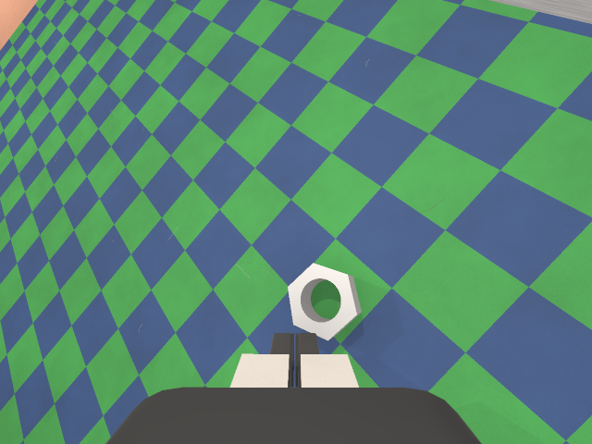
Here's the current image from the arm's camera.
[request] Where along the depth axis is the nut at (305, 307), counting from the camera?
[reply] Looks like 0.157 meters.
[request] Using depth, how far is the nut at (305, 307) from the point at (320, 294)?
[reply] I'd say 0.017 meters.
[request] How far off is the point at (161, 172) from whoever took this picture?
[reply] The point at (161, 172) sits about 0.259 meters away.
[request] I'd like the distance from the camera to the point at (320, 294).
[reply] 0.170 meters from the camera.
[request] Check whether the distance from the camera to the point at (115, 154) is below 0.4 meters. Write 1 for yes and 0 for no.
[reply] 1
[request] please estimate depth for the point at (120, 132)
[reply] I'd say 0.305 meters.
[request] Pick the farther one: the point at (178, 24) or the point at (437, 257).
[reply] The point at (178, 24).
